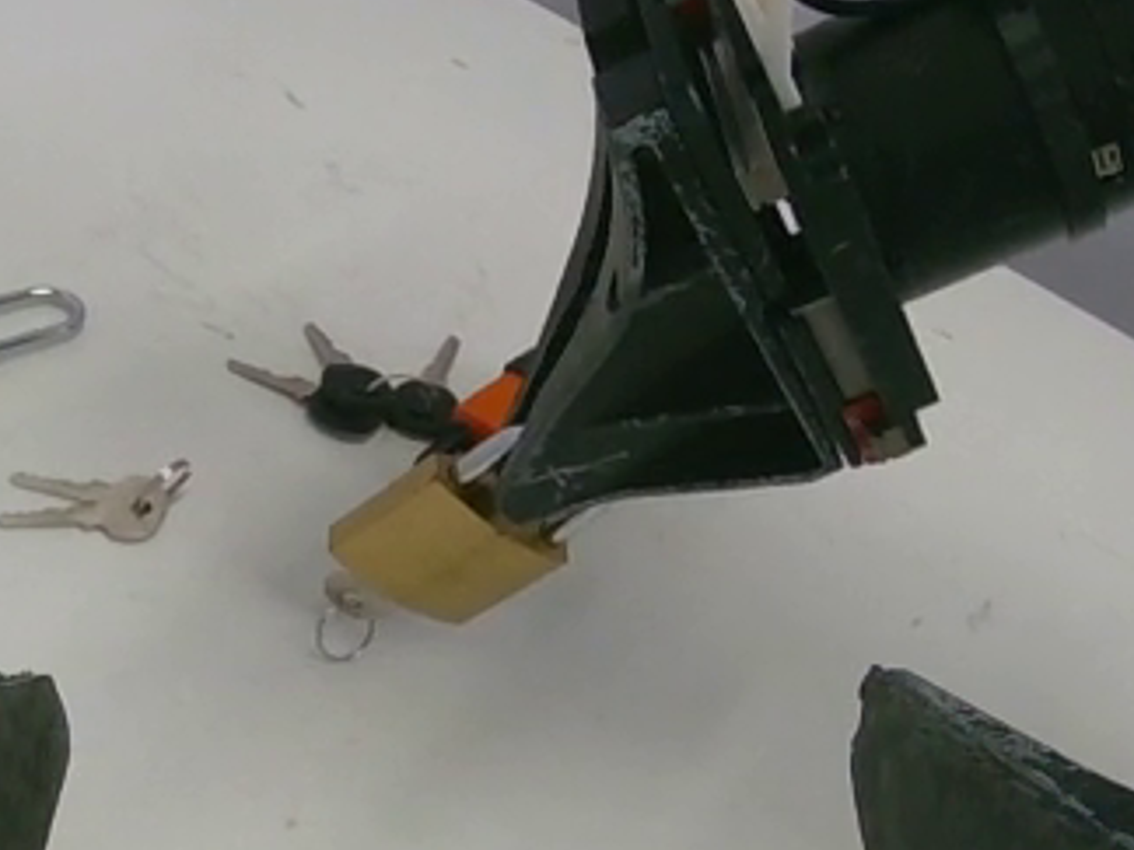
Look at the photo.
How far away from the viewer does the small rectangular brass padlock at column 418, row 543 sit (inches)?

13

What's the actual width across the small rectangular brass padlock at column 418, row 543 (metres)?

0.04

